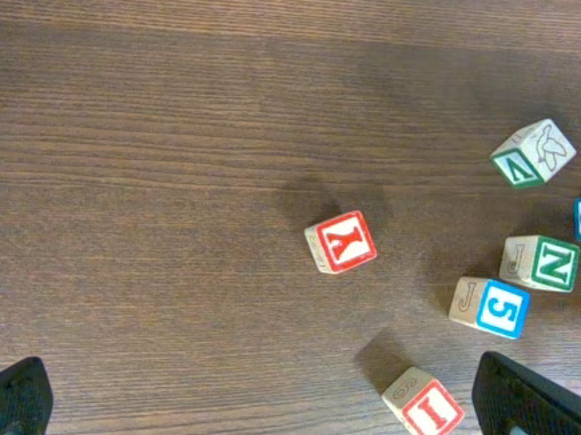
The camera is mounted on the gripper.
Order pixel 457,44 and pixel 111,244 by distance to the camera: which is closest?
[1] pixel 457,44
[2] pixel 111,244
2
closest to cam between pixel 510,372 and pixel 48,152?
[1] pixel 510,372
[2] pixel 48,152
1
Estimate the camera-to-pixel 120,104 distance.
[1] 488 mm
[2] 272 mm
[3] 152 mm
2
